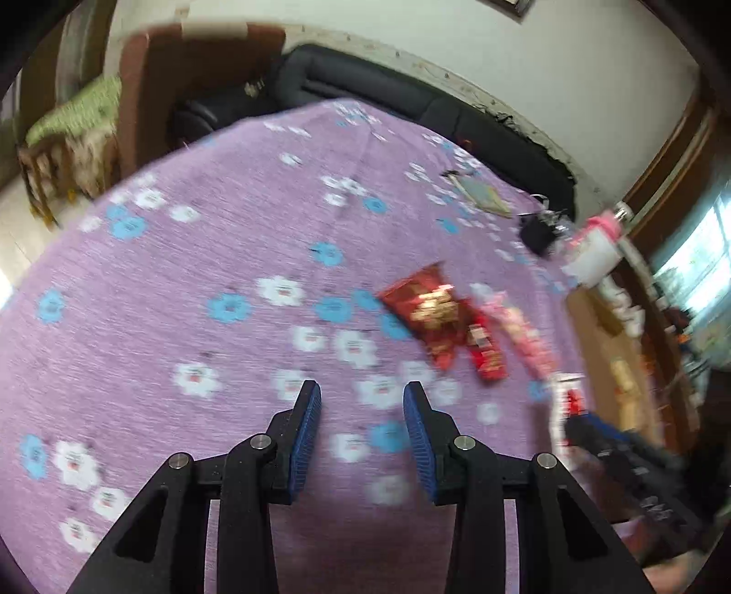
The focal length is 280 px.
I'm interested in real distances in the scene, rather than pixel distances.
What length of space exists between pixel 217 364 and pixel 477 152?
1.487 metres

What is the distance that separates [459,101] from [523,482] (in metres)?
1.599

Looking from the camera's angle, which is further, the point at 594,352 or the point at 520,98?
the point at 520,98

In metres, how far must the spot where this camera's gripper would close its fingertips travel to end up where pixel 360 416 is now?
0.021

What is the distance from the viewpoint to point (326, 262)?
19.2 centimetres

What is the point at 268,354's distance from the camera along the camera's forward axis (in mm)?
139

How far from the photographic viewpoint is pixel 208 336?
12.9cm

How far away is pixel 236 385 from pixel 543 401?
24.0cm

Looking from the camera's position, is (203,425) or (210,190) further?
(210,190)

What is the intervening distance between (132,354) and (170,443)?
0.048 metres

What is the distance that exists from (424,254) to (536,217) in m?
0.261

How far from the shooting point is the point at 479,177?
0.471m

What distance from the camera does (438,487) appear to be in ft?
0.208

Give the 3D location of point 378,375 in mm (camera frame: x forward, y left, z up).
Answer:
(159, -10, -35)

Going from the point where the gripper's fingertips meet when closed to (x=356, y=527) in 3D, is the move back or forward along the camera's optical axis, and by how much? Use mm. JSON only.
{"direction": "back", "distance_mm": 25}

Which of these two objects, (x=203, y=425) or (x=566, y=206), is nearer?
(x=203, y=425)

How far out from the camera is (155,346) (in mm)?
112

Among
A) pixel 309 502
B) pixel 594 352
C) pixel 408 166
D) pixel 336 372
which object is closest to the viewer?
pixel 309 502

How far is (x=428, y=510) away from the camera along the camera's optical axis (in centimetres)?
12.1

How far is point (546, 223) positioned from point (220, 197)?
0.425 m

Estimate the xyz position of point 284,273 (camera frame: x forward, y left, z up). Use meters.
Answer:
(0.172, 0.049, 0.026)

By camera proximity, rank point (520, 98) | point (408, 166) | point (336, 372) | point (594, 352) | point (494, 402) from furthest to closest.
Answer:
1. point (520, 98)
2. point (408, 166)
3. point (594, 352)
4. point (494, 402)
5. point (336, 372)

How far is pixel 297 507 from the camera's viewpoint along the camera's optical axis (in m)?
0.102

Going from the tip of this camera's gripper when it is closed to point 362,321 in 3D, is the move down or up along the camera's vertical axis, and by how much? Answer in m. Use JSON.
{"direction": "up", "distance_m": 0.031}

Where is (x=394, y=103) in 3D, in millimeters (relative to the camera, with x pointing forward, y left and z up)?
(1077, -163, 1037)

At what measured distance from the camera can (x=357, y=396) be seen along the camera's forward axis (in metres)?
0.147

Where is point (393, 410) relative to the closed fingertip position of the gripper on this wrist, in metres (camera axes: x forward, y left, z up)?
(0.019, -0.018, -0.018)
